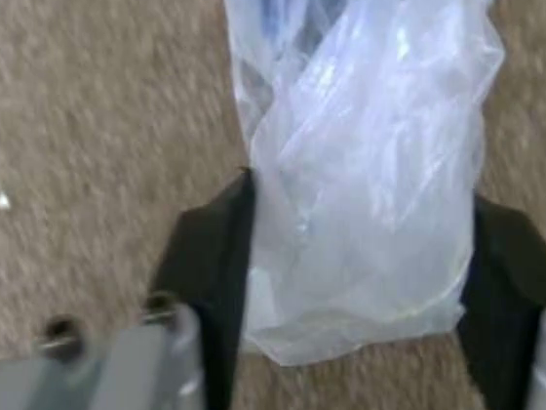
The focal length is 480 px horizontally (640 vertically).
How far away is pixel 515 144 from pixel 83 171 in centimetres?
14.6

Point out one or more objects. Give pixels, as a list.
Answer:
- crumpled clear plastic bottle (368, 152)

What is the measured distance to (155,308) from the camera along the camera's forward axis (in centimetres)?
8.4

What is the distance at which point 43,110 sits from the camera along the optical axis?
0.18m

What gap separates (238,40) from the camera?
0.13 meters

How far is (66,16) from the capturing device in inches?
7.64

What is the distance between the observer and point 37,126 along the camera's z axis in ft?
0.60

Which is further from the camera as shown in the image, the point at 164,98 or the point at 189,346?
the point at 164,98

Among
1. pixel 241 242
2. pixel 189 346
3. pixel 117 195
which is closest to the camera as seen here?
pixel 189 346

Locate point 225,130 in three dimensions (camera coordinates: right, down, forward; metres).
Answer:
(-0.016, -0.019, 0.165)

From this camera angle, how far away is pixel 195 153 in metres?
0.17

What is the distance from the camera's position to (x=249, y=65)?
0.427 ft

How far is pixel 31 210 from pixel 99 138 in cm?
3.1

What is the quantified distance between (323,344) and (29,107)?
0.14 m

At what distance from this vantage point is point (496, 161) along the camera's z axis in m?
0.14

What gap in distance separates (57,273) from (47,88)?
56mm

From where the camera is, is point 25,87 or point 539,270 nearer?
point 539,270

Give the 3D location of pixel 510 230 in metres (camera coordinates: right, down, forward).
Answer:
(0.050, 0.004, 0.097)
